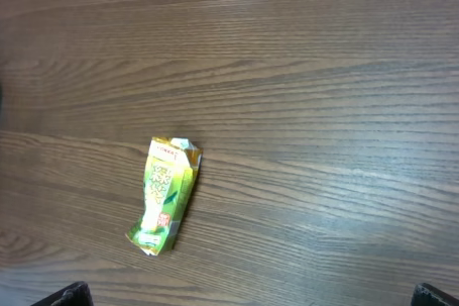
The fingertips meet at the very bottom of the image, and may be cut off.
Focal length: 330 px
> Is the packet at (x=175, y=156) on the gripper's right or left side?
left
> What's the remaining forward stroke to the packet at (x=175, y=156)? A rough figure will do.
29 cm
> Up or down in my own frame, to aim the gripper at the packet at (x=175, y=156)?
down
